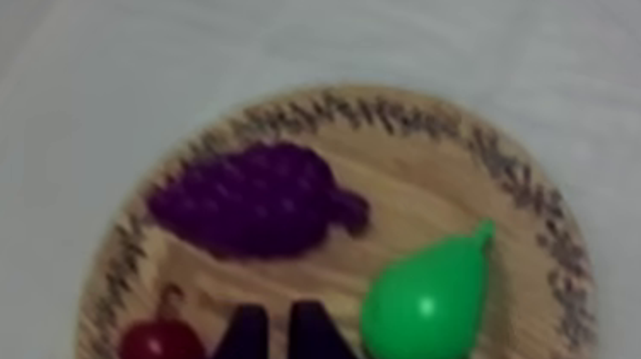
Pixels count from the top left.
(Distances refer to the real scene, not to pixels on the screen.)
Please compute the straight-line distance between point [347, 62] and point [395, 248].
About 15.4 centimetres
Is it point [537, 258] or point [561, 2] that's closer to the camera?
Point [537, 258]
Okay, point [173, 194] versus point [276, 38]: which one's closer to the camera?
Point [173, 194]
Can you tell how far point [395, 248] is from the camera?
About 41.1 centimetres
